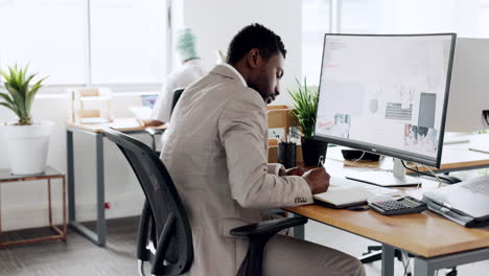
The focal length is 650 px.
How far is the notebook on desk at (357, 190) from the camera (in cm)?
193.9
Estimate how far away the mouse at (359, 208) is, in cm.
185.8
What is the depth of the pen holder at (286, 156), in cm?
248.2
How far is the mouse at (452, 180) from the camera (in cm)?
251.1
